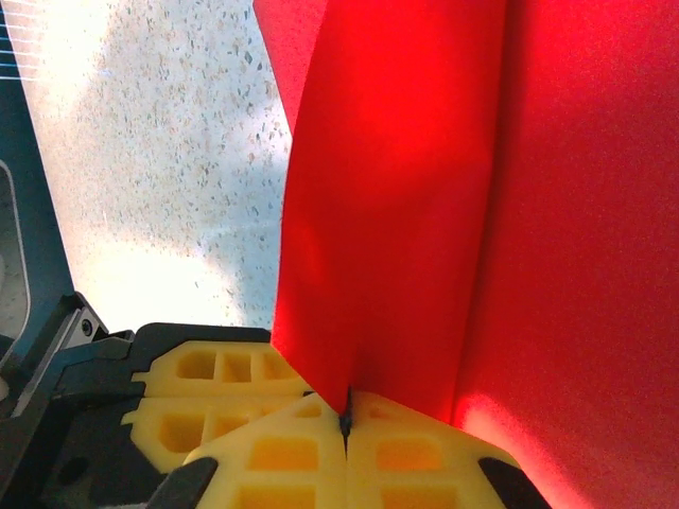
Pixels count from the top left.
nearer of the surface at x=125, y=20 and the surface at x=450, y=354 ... surface at x=450, y=354
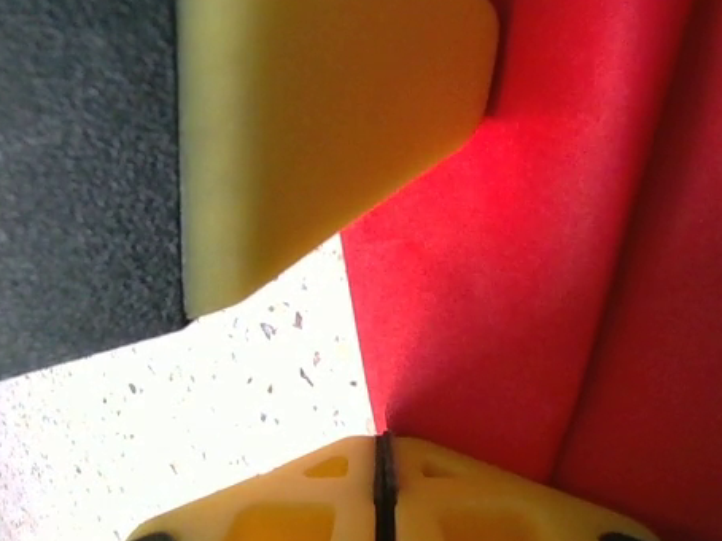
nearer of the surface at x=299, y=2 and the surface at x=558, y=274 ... surface at x=299, y=2
